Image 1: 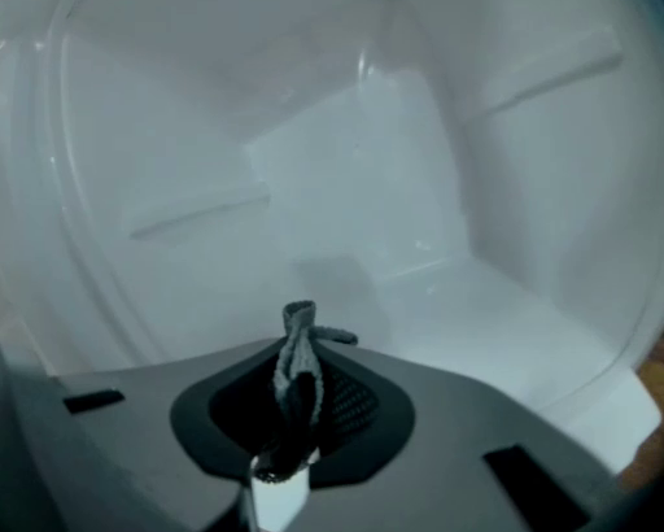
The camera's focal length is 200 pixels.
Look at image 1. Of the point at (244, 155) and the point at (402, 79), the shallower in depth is the point at (402, 79).
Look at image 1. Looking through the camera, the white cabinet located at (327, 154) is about 16 centimetres away.
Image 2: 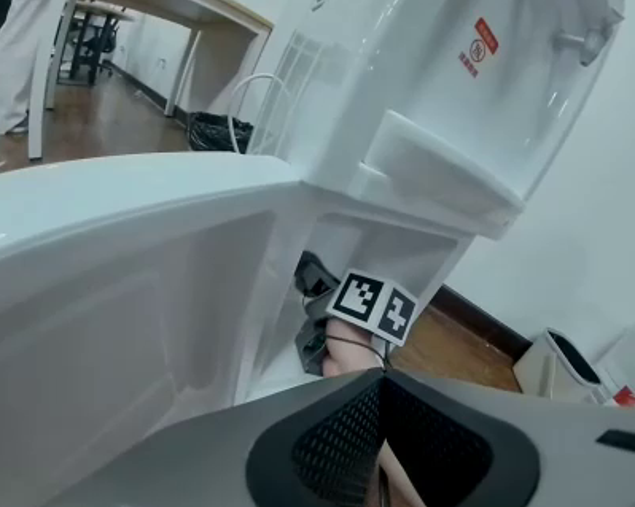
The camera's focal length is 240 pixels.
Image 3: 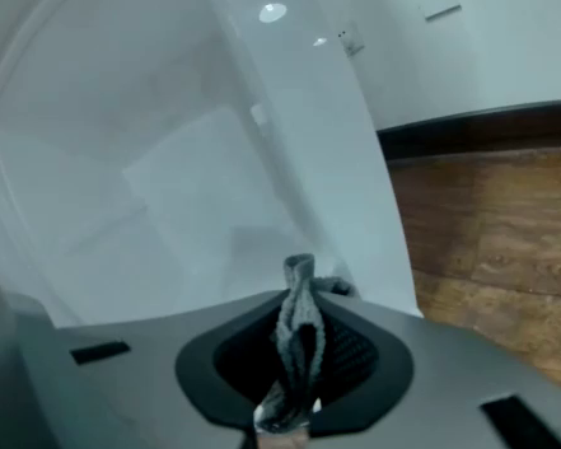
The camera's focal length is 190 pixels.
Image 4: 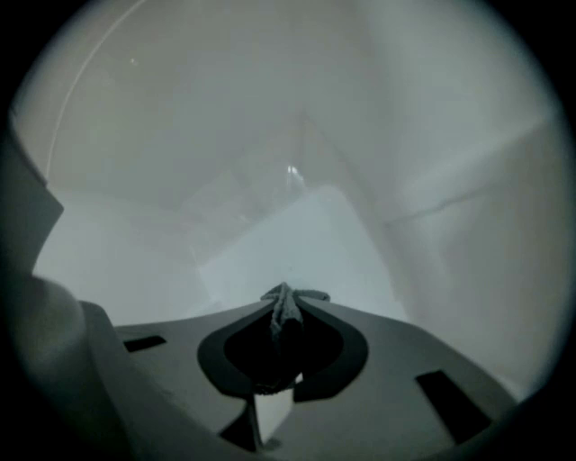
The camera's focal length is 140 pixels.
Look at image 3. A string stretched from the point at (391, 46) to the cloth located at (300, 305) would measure 53 centimetres.
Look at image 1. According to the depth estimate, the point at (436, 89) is 12 centimetres from the camera.
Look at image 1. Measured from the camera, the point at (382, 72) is 12 centimetres away.
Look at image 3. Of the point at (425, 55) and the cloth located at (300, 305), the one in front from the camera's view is the cloth located at (300, 305).
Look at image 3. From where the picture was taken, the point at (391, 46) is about 28 centimetres away.
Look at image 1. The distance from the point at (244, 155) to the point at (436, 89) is 19 centimetres.
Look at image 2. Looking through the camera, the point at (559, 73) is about 14 centimetres away.
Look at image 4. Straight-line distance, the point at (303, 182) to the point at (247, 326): 13 centimetres.
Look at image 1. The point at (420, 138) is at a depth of 15 centimetres.
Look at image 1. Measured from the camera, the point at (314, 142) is 16 centimetres away.
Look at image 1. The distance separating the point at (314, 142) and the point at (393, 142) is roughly 7 centimetres.
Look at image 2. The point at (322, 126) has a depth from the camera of 13 centimetres.
